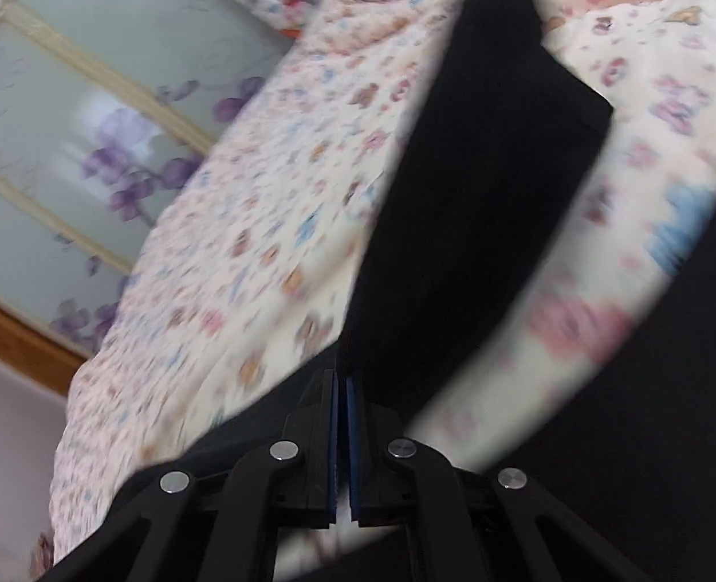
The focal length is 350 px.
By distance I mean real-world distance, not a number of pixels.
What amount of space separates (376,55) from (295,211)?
277 mm

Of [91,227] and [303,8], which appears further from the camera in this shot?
[91,227]

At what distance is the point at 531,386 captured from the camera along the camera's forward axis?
126 mm

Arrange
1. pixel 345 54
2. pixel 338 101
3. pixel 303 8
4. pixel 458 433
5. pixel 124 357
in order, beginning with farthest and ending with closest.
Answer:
1. pixel 303 8
2. pixel 124 357
3. pixel 345 54
4. pixel 338 101
5. pixel 458 433

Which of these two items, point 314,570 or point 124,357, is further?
point 124,357

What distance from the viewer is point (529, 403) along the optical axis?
0.123 meters

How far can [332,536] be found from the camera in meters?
0.150

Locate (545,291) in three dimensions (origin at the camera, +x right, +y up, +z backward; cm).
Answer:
(8.2, 0.0, -14.0)

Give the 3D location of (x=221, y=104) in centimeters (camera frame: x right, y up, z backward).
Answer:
(-72.7, 101.3, -162.3)

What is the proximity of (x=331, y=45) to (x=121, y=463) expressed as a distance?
2.793 ft

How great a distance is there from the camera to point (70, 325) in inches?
67.77

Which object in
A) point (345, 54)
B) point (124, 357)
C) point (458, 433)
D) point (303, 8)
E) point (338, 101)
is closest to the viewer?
point (458, 433)

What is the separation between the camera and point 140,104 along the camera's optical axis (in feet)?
4.649

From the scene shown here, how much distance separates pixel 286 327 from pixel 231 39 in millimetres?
1926

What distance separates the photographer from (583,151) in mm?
140

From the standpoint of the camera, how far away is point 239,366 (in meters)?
0.284

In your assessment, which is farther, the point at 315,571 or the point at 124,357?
the point at 124,357

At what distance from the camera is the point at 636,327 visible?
0.339 feet

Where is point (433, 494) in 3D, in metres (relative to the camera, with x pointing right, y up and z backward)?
(0.016, -0.041, -0.063)

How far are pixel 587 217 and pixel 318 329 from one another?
0.180 m

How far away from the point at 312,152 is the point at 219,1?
179.3 cm

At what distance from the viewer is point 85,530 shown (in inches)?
17.30

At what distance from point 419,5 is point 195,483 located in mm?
589
